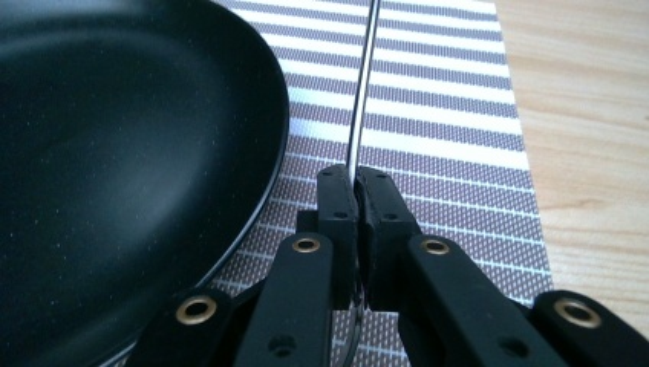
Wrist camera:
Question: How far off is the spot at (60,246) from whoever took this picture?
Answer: About 12.0 cm.

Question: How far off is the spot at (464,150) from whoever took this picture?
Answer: About 16.2 cm.

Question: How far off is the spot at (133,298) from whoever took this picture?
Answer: About 10.2 cm.

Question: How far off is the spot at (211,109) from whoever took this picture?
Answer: About 15.6 cm.

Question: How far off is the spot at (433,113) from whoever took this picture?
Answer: About 17.4 cm.

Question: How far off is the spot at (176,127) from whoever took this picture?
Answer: About 15.1 cm.

